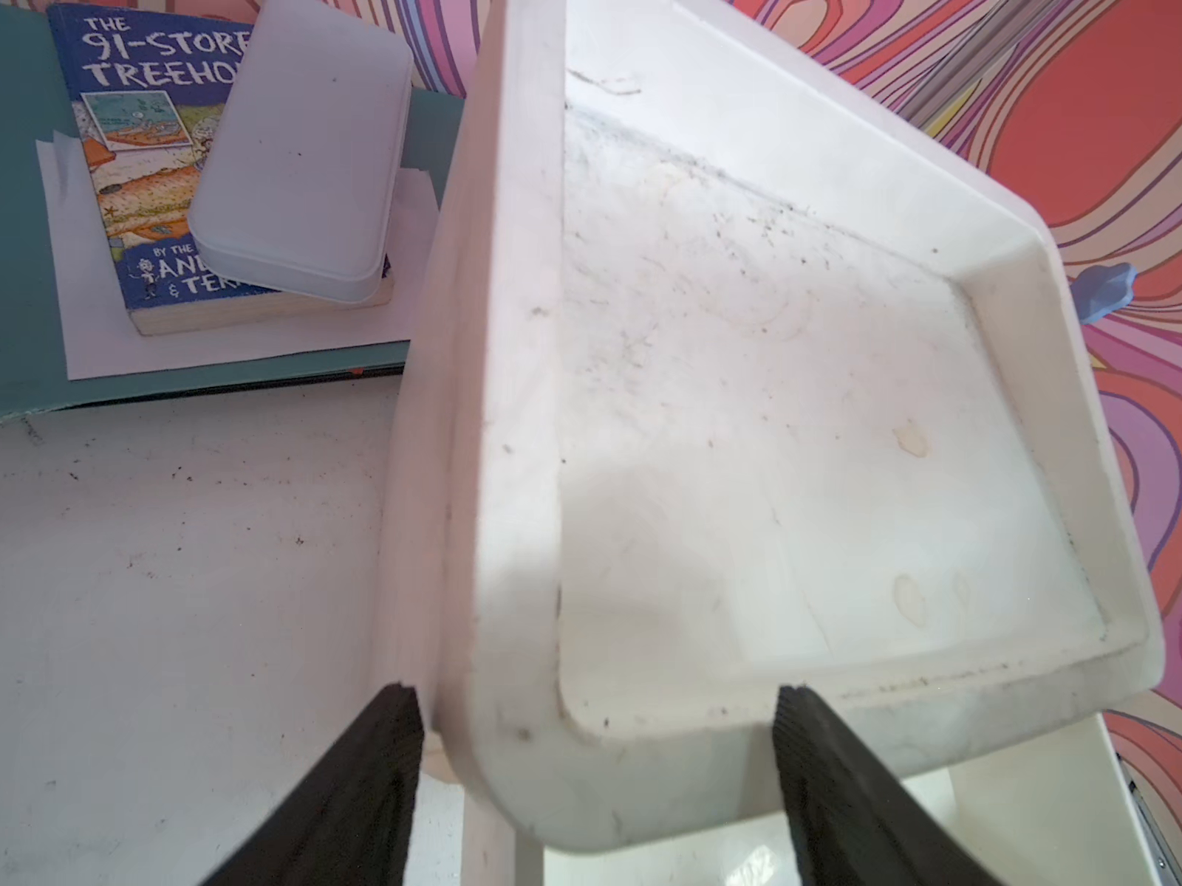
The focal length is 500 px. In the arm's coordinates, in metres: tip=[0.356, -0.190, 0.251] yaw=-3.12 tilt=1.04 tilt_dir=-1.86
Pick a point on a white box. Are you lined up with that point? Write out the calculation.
White box: pixel (302, 145)
Spot straight below the gripper: (611, 715)
Error right in the image ≈ -0.127 m
Error up in the image ≈ 0.275 m
Image right, in the arm's axes = (cos(yaw), sin(yaw)) = (cos(-3.12), sin(-3.12)) = (-1.000, -0.022)
Image up, in the arm's axes = (-sin(yaw), cos(yaw)) = (0.022, -1.000)
Move = error right × image right + error up × image up = -0.127 × (-1.000, -0.022) + 0.275 × (0.022, -1.000) = (0.133, -0.272) m
Target = tip + move = (0.356, -0.190) + (0.133, -0.272) = (0.489, -0.462) m
Length of the move = √(0.133² + (-0.272)²) = 0.303 m
Lined up (within 0.02 m)? 0.303 ≥ 0.02, so no
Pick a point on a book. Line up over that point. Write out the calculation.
Book: pixel (133, 153)
Spot straight below the gripper: (611, 715)
Error right in the image ≈ -0.206 m
Error up in the image ≈ 0.260 m
Image right, in the arm's axes = (cos(yaw), sin(yaw)) = (cos(-3.12), sin(-3.12)) = (-1.000, -0.022)
Image up, in the arm's axes = (-sin(yaw), cos(yaw)) = (0.022, -1.000)
Move = error right × image right + error up × image up = -0.206 × (-1.000, -0.022) + 0.260 × (0.022, -1.000) = (0.212, -0.255) m
Target = tip + move = (0.356, -0.190) + (0.212, -0.255) = (0.568, -0.445) m
Length of the move = √(0.212² + (-0.255)²) = 0.332 m
Lined up already (within 0.02 m)? 0.332 ≥ 0.02, so no
